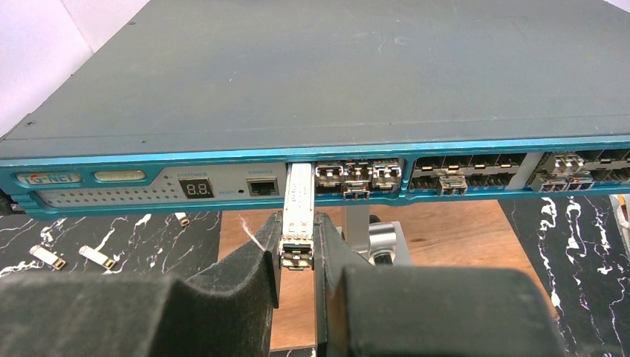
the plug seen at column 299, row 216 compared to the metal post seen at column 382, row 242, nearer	plug
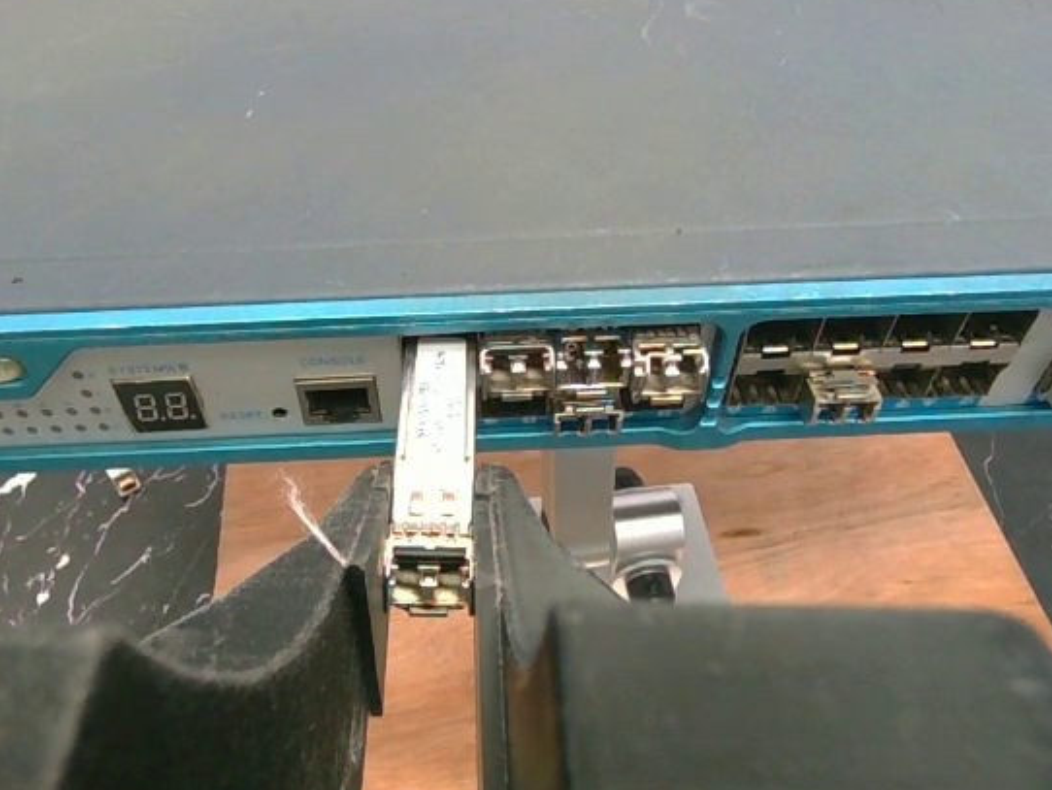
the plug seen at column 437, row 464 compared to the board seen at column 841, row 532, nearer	plug
